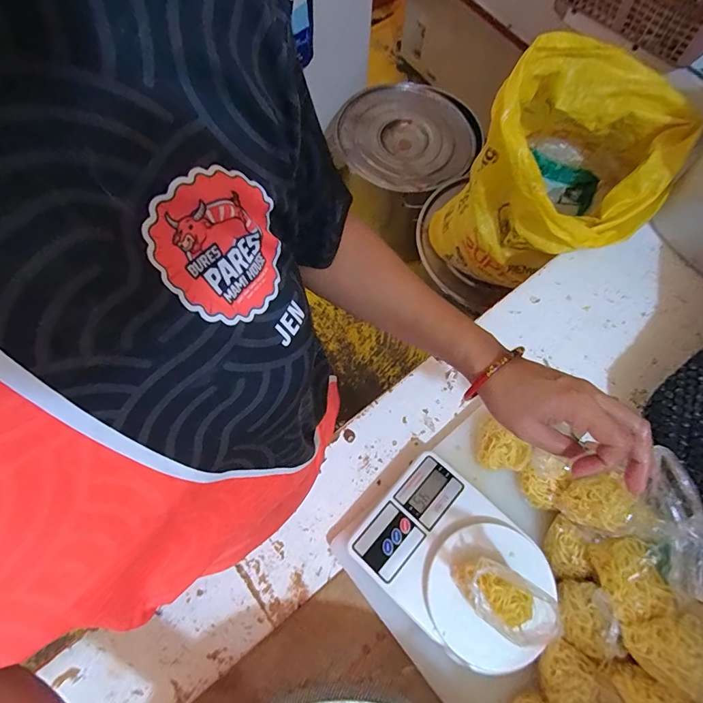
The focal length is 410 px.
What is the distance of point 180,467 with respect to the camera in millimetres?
212

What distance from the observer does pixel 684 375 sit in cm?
49.6

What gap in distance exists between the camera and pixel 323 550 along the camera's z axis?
499 millimetres

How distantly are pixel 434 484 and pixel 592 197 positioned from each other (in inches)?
24.05

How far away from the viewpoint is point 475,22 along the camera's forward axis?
145.2 centimetres

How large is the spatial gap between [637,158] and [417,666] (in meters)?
0.821

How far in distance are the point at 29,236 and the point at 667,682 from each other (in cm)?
58.0

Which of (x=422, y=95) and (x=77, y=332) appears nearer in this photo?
(x=77, y=332)

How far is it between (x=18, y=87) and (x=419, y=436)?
506 millimetres

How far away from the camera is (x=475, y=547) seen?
0.453 metres

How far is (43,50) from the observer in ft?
0.407

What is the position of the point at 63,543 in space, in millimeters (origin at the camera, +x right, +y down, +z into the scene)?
(-128, 85, 181)

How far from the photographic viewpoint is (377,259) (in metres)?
0.384

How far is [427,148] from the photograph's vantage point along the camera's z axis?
1233 millimetres

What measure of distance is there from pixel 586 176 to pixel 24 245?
2.837 feet

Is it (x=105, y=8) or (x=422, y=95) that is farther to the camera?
(x=422, y=95)

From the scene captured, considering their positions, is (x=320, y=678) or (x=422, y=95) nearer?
(x=320, y=678)

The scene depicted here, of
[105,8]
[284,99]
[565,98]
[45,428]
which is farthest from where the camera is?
[565,98]

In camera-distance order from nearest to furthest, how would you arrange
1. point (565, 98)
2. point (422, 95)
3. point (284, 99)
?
point (284, 99), point (565, 98), point (422, 95)

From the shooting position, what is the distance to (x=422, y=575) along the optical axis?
45.2 centimetres

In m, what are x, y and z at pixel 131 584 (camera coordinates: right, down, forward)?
(-0.125, 0.132, 0.232)

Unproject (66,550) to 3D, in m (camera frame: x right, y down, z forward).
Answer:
(-0.128, 0.089, 0.183)

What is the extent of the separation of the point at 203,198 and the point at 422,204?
3.500 feet
